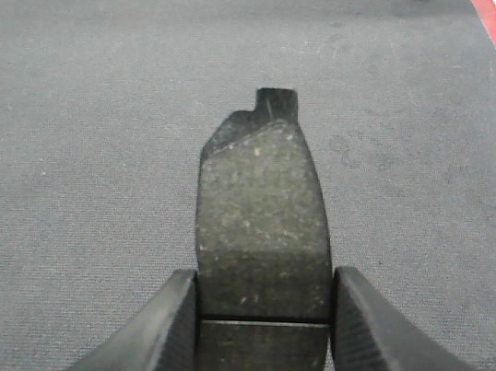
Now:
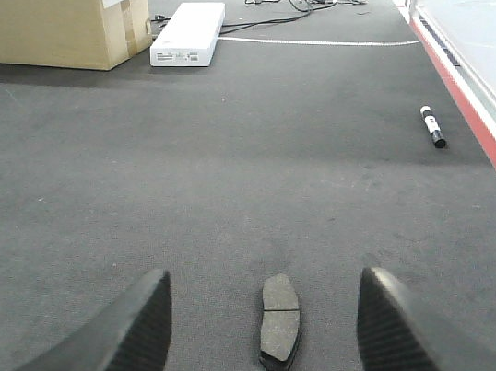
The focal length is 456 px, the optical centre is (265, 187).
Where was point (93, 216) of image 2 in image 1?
[12, 114]
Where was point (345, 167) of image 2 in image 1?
[308, 27]
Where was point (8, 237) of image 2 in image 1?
out of view
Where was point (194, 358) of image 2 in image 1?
[146, 277]
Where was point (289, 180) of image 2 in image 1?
[243, 50]
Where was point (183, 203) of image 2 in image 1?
[120, 89]
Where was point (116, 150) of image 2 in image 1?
[31, 24]
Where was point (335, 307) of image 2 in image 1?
hidden
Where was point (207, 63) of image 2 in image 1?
out of view
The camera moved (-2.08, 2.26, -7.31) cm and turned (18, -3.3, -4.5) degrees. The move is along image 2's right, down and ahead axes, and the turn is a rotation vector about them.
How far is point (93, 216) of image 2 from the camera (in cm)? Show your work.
Same point in image 1: (12, 114)
Lens distortion: small
Without the rotation = (12, 114) rotated by (-18, 3.3, 4.5) degrees = (48, 240)
Disparity in x = 48 - 93 = -45 px
Pixels from centre = 48 - 265 = -217 px
Depth = (focal length × move right - pixels from centre × move ahead) / disparity = (456 × (-2.08) - (-217) × (-7.31)) / (-45) = (-948.48 - 1586.27) / (-45) = -2534.75 / (-45) = 56.3 cm
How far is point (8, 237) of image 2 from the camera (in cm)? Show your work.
Same point in image 1: out of view, so can't triangulate
Estimated depth ≈ 53.9 cm
